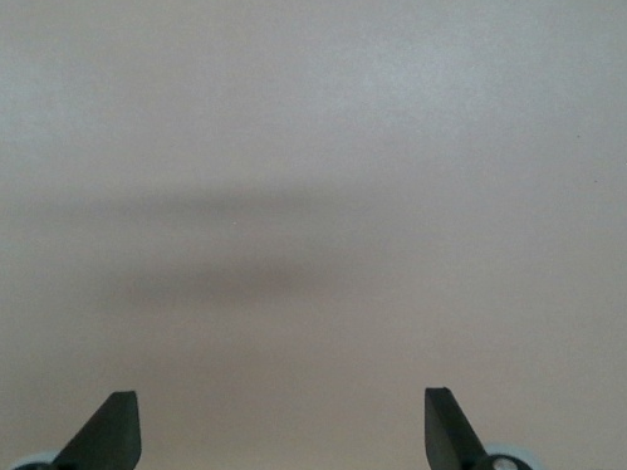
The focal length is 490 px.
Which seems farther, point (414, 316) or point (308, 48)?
point (414, 316)

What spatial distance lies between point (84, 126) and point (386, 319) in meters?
0.436

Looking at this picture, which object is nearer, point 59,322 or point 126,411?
point 126,411

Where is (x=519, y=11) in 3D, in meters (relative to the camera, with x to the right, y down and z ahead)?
(0.228, -0.247, 0.525)

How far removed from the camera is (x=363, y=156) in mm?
569

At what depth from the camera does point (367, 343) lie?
0.617 m

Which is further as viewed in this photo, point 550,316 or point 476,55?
point 550,316

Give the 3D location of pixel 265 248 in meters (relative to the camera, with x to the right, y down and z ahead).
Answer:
(-0.058, 0.016, 0.598)

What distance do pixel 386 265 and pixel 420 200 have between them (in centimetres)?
8.9

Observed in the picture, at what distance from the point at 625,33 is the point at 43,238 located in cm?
72.7

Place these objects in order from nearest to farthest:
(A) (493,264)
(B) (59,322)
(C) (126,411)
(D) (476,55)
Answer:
(C) (126,411) → (D) (476,55) → (A) (493,264) → (B) (59,322)

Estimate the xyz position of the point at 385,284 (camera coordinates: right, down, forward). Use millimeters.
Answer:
(88, 61, 600)

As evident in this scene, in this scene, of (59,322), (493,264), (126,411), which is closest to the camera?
(126,411)

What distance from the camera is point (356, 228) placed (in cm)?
58.7

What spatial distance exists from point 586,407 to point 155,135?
635mm

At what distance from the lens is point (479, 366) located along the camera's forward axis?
2.019 feet

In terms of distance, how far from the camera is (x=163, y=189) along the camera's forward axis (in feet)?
1.935

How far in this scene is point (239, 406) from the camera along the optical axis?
0.644m

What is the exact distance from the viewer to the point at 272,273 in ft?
1.983

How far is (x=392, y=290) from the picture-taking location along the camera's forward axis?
1.971 ft

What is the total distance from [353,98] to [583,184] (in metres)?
0.286

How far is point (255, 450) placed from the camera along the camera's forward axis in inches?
25.84

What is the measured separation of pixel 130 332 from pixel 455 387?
42.3cm
